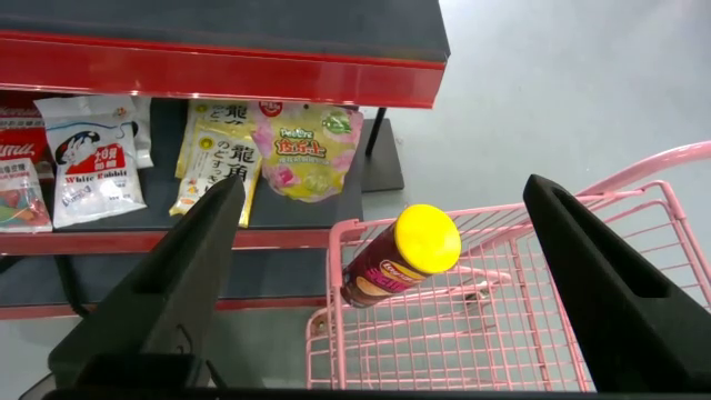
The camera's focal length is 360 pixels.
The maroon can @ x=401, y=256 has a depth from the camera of 323 millimeters.
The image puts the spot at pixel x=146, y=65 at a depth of 255 millimeters.
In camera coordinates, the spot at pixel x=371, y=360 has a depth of 1034 millimeters.
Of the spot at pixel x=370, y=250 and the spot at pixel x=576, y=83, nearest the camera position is the spot at pixel x=370, y=250.
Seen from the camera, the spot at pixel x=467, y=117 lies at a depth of 1486 millimeters.
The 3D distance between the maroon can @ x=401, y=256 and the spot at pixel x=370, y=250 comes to 74 millimeters.
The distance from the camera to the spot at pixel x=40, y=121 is 613 millimeters.
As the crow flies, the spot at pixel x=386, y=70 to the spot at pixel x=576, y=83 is 1762 millimeters.
